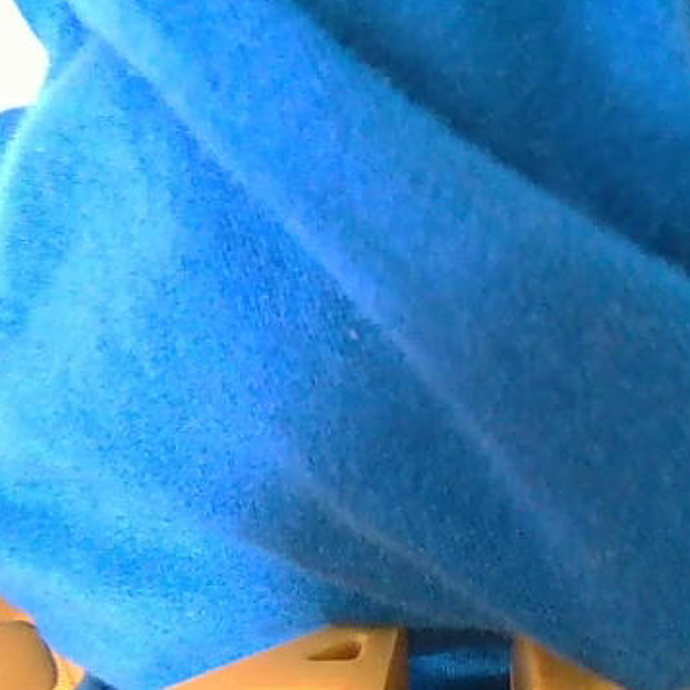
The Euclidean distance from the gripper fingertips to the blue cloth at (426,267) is 6 cm.
